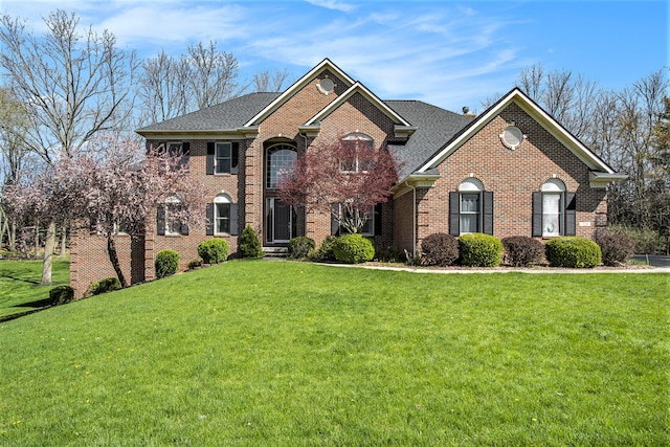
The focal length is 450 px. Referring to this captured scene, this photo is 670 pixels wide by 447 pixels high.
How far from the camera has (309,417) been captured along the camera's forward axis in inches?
177

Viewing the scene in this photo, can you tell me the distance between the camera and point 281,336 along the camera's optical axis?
23.9 ft

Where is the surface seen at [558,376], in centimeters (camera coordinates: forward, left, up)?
(536, -268, -183)

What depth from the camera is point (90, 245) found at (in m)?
21.4

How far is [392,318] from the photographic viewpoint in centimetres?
805

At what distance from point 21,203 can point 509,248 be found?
16569 mm

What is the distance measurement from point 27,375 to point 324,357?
14.0 feet

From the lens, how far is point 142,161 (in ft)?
56.3

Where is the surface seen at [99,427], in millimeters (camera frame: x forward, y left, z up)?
(4492, 2365, -2054)

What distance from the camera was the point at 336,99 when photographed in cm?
1983

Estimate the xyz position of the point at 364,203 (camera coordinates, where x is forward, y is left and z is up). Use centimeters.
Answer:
(1644, -110, 73)

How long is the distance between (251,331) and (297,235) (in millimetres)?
14060

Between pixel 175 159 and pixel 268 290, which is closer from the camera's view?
pixel 268 290

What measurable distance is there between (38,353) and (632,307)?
10552 millimetres

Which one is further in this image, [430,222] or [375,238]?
[375,238]

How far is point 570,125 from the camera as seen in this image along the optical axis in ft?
116

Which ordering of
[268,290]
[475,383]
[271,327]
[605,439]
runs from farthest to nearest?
[268,290] → [271,327] → [475,383] → [605,439]

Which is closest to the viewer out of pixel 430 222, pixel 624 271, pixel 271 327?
pixel 271 327

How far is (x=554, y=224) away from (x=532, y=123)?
3709 millimetres

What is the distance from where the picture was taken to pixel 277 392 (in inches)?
202

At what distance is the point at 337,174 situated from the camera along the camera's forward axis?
16.7m

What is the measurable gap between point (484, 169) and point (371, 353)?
37.2ft

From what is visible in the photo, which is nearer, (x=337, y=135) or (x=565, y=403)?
(x=565, y=403)
